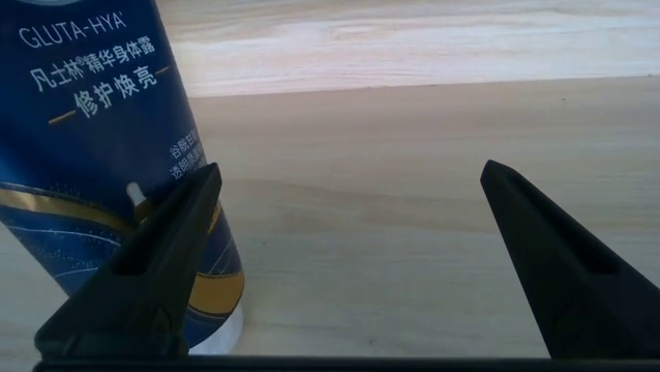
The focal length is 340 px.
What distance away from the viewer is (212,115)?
1.262 feet

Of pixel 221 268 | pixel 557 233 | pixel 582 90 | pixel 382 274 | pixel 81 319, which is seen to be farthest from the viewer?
pixel 582 90

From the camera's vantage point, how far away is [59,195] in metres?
0.09

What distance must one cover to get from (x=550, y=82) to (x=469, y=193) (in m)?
0.23

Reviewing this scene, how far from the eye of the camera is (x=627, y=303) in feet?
0.22

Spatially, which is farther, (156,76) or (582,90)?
(582,90)

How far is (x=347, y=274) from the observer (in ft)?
0.59

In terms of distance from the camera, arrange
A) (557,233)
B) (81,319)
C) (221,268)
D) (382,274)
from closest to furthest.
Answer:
1. (81,319)
2. (557,233)
3. (221,268)
4. (382,274)

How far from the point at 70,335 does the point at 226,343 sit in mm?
93

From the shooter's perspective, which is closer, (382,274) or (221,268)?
(221,268)

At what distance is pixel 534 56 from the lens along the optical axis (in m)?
0.36

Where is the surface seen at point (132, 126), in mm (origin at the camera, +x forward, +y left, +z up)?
(95, 55, 17)

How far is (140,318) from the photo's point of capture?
6.7cm

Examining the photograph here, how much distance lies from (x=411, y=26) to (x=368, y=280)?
29.5 cm

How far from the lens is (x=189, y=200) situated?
9.5 cm

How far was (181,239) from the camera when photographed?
0.09 metres

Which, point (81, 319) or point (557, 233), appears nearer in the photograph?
point (81, 319)

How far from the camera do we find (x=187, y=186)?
0.10m

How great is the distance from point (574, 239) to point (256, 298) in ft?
0.45

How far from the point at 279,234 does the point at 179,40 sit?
31.5cm

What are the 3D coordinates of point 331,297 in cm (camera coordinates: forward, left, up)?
(16.9, -0.1, -5.6)

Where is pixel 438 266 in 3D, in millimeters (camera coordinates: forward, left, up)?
(180, -57, -43)

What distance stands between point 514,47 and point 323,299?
345mm
